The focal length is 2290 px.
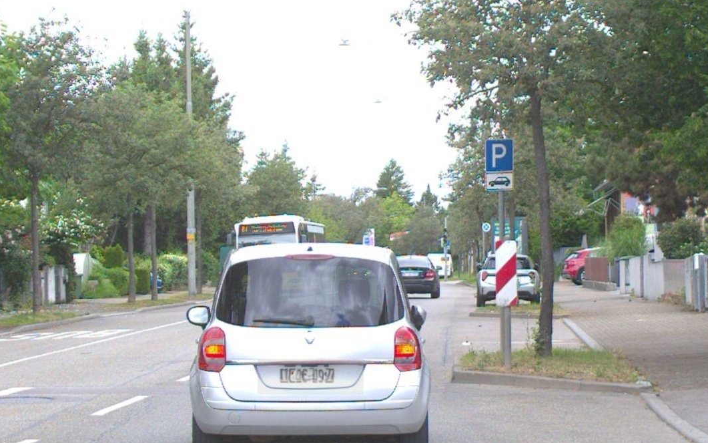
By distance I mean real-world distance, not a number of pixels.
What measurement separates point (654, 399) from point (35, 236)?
42.4 m

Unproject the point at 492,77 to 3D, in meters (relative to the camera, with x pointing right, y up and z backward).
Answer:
(1.66, 1.71, -27.45)

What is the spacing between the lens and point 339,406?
14.9 metres

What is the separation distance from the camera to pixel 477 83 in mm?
25972

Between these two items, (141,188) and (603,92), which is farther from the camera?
(141,188)

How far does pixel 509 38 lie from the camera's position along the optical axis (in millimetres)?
26076

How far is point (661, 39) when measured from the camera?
27.3 m

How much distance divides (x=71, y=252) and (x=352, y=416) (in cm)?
5869

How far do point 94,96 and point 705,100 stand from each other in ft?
84.1

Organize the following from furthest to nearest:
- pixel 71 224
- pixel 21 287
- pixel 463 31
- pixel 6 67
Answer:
pixel 71 224
pixel 21 287
pixel 6 67
pixel 463 31

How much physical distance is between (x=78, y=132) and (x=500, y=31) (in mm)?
29706

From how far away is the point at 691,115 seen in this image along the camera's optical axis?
29983 millimetres

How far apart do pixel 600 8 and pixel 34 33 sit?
40.0 meters

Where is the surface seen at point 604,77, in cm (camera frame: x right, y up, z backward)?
(287, 163, -2623)

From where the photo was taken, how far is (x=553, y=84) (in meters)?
26.7

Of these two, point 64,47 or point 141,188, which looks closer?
point 64,47

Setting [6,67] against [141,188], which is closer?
[6,67]

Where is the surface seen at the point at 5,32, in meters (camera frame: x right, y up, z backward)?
(-9.42, 5.07, -61.79)

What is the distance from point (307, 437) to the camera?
48.9 feet

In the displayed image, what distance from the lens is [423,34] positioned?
28.2m

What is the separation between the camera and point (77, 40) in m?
53.8

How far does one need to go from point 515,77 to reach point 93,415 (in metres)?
7.00

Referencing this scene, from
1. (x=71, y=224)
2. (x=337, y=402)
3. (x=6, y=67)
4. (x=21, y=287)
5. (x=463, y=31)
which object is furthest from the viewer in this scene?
(x=71, y=224)
